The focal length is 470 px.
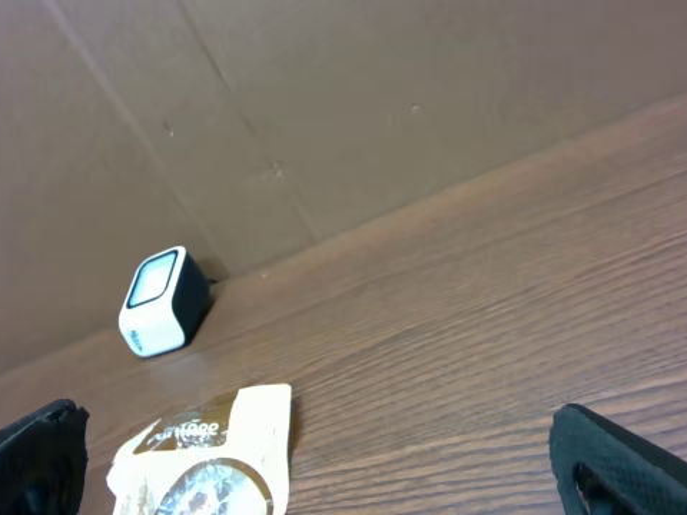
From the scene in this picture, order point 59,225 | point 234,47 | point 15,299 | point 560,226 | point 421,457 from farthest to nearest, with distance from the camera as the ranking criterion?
point 15,299 > point 59,225 > point 234,47 > point 560,226 > point 421,457

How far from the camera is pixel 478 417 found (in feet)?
0.99

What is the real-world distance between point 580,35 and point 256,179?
413mm

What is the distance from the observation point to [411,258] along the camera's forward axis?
0.50 meters

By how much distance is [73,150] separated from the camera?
0.62 metres

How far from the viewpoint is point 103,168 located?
2.064 ft

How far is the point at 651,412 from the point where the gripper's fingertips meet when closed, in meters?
0.24

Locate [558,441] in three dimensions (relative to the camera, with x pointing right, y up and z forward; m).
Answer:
(0.043, -0.037, 0.093)

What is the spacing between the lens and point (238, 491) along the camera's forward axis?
0.31 meters

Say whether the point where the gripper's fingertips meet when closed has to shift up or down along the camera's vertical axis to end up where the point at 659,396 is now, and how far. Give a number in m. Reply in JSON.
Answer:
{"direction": "down", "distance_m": 0.042}

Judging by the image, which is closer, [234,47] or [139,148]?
[234,47]

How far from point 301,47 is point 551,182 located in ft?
1.04

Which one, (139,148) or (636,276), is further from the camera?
(139,148)

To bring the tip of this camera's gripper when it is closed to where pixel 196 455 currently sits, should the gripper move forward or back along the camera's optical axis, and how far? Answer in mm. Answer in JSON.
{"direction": "forward", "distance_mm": 227}

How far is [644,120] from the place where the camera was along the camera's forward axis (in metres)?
0.52

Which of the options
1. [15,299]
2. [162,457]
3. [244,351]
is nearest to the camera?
[162,457]

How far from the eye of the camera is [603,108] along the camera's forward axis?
0.54m

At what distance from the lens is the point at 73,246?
0.70 meters

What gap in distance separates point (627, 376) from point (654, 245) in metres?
0.13

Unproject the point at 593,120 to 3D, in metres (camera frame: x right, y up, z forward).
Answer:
(0.294, 0.161, 0.551)

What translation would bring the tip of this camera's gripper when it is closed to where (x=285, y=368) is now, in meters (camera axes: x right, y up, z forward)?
(-0.052, -0.071, 0.348)

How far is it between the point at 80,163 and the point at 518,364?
0.61 metres

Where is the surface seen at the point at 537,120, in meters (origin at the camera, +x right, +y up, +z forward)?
(0.230, 0.162, 0.555)

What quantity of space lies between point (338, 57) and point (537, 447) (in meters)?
0.45

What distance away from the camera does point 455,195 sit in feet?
1.91

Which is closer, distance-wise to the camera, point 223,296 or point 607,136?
point 607,136

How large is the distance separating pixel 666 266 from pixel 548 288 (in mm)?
78
